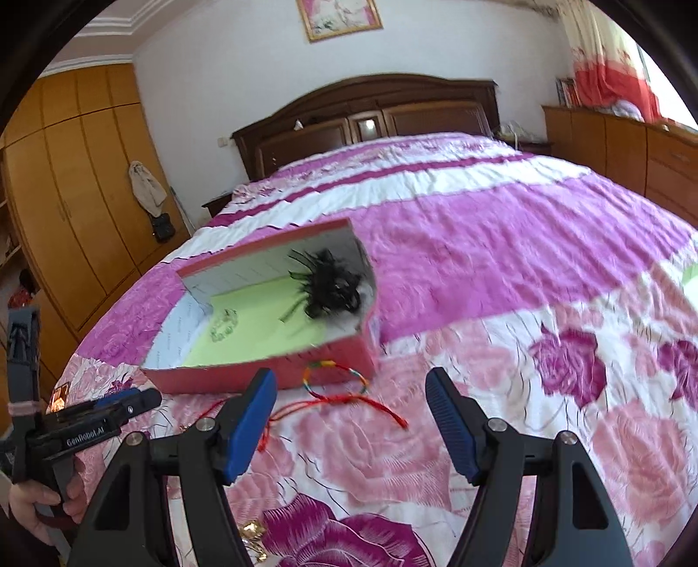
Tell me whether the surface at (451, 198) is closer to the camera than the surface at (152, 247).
yes

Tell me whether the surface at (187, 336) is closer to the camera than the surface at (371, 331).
no

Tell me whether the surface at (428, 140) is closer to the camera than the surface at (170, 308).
no

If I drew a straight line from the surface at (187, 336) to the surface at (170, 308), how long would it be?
~5.2 inches

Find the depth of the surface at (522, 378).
~6.5 inches

